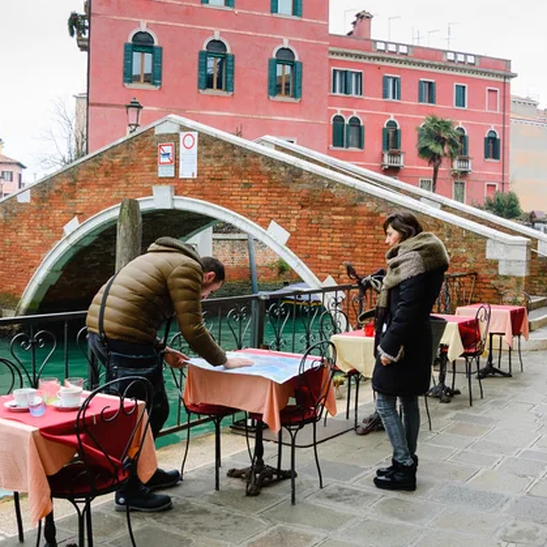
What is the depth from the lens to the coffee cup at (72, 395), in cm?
289.1
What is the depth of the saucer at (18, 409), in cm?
285.2
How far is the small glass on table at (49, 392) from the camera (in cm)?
295.1
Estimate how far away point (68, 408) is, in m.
2.881
